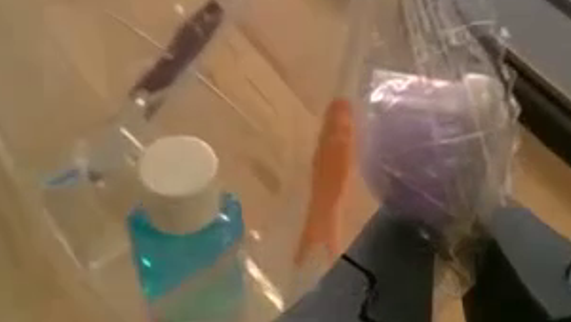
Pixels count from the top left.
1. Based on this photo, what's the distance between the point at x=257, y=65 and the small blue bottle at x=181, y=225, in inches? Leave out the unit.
7.2
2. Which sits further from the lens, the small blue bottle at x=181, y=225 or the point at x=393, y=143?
small blue bottle at x=181, y=225
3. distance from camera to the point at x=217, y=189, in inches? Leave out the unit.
7.5
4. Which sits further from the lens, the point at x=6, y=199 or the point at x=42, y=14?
point at x=42, y=14
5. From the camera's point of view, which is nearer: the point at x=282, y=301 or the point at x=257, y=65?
point at x=282, y=301
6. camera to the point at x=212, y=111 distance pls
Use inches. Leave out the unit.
13.1
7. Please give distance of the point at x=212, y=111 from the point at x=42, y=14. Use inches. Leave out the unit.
4.9
